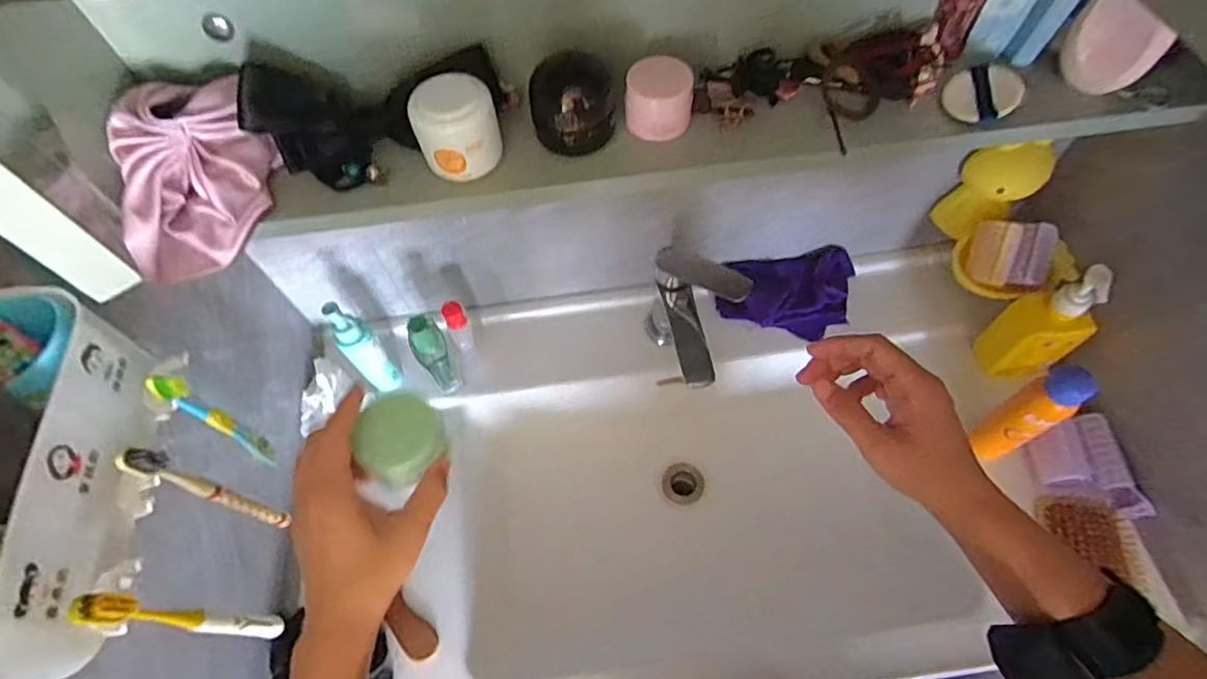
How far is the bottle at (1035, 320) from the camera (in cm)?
66.5
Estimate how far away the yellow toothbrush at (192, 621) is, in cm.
36.4
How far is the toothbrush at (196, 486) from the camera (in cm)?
40.3
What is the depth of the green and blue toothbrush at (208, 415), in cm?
41.4
